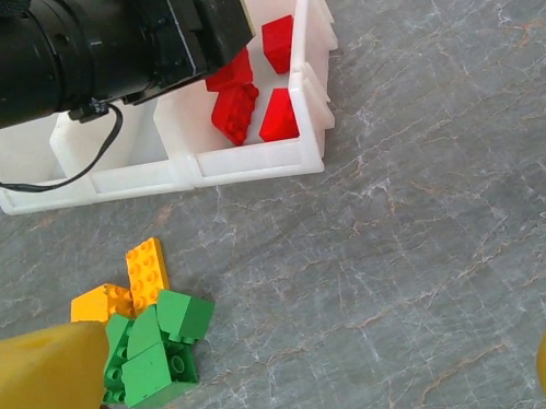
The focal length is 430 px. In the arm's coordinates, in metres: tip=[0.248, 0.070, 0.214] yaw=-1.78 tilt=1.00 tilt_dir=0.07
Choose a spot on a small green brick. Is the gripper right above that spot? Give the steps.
Small green brick: at (183, 314)
Where the gripper would land: (455, 383)
Offset right in the picture: about -0.183 m
Offset up in the picture: about 0.048 m
Picture right, in the arm's axes = (cos(yaw), sin(yaw)) = (cos(-1.78), sin(-1.78)) = (-0.208, -0.978)
Picture up, in the arm's axes = (-sin(yaw), cos(yaw)) = (0.978, -0.208)
Move = offset right * picture right + offset up * picture up = -0.183 * (-0.208, -0.978) + 0.048 * (0.978, -0.208) = (0.085, 0.169) m
Goal = tip + move = (0.248, 0.070) + (0.085, 0.169) = (0.333, 0.239) m
Length of the move = sqrt(0.085^2 + 0.169^2) = 0.189 m
Lined up (within 0.02 m)? 0.189 >= 0.02, so no
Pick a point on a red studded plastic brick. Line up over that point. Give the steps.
Red studded plastic brick: at (276, 32)
Where the gripper would land: (455, 383)
Offset right in the picture: about -0.114 m
Offset up in the picture: about 0.298 m
Picture right, in the arm's axes = (cos(yaw), sin(yaw)) = (cos(-1.78), sin(-1.78)) = (-0.208, -0.978)
Picture up, in the arm's axes = (-sin(yaw), cos(yaw)) = (0.978, -0.208)
Move = offset right * picture right + offset up * picture up = -0.114 * (-0.208, -0.978) + 0.298 * (0.978, -0.208) = (0.315, 0.050) m
Goal = tip + move = (0.248, 0.070) + (0.315, 0.050) = (0.563, 0.120) m
Length of the move = sqrt(0.315^2 + 0.050^2) = 0.319 m
Lined up already (within 0.02 m)? 0.319 >= 0.02, so no
